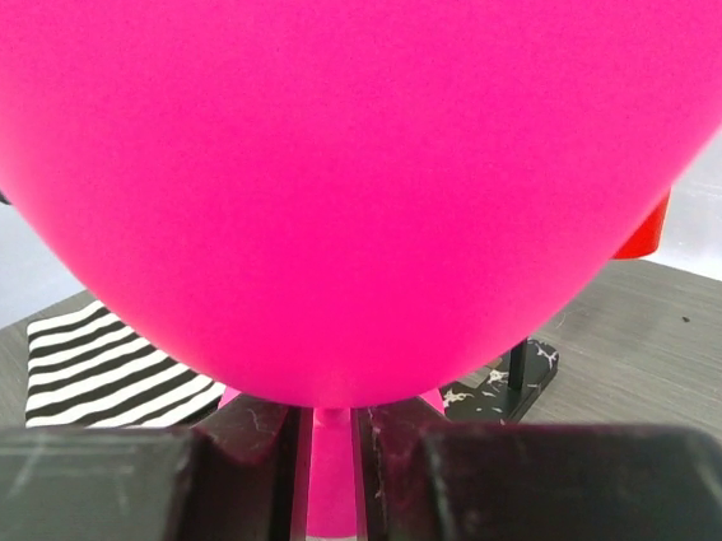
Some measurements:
The spot at (x=312, y=348) or the spot at (x=630, y=251): which one is farther away from the camera? Tell me briefly.
The spot at (x=630, y=251).
What is the distance between the camera and the spot at (x=187, y=205)? Tell me briefly.
About 0.058 m.
Depth to the spot at (x=266, y=435), please. Tell me briefly.
0.073 m, roughly.
what is distance of the spot at (x=662, y=539) to the camera
Tell me briefly.
Estimated at 0.030 m.
Less than 0.2 m from the camera: is that where the spot at (x=273, y=411) is?
yes
What's the straight distance from the spot at (x=630, y=251) over to the spot at (x=273, y=411)? Answer in a sentence.
They're about 0.397 m apart.
